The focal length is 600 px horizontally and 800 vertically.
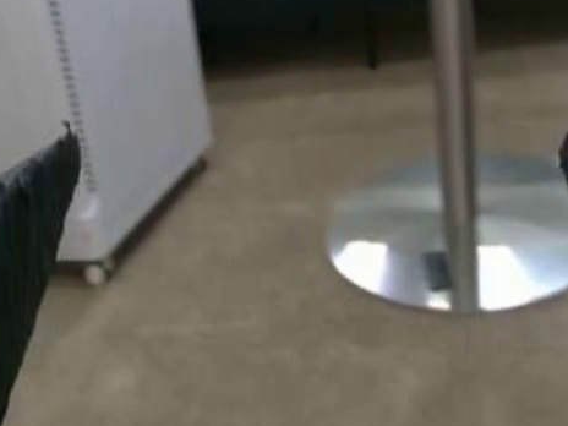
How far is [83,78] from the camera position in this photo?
1.157 meters

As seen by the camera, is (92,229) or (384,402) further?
(92,229)

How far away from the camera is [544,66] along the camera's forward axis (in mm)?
1835

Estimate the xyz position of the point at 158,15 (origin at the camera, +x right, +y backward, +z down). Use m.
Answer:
(-0.302, -1.402, -0.356)

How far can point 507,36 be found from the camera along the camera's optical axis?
2.140 meters

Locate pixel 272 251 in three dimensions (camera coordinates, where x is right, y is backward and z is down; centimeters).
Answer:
(-2.5, -125.6, 6.0)

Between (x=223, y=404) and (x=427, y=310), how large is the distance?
1.180ft

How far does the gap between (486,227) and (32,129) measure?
0.902m

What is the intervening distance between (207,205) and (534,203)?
75.4cm

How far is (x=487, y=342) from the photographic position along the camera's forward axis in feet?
3.059

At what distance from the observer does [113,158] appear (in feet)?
4.095

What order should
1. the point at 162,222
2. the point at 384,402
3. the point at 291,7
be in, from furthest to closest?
the point at 291,7 → the point at 162,222 → the point at 384,402

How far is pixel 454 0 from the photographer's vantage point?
104.6 centimetres

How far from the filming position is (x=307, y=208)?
1.375 metres

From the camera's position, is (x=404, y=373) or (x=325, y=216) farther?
(x=325, y=216)

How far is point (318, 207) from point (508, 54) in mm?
980

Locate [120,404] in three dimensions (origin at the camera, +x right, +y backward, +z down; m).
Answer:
(-0.264, -0.970, 0.231)

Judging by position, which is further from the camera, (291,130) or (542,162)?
(291,130)

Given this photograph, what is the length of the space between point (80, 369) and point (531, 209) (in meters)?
0.882

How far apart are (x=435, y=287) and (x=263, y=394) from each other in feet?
1.103

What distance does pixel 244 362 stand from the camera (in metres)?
0.997

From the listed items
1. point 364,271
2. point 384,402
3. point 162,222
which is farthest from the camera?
point 162,222

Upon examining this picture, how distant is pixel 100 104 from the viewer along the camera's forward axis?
3.977 feet
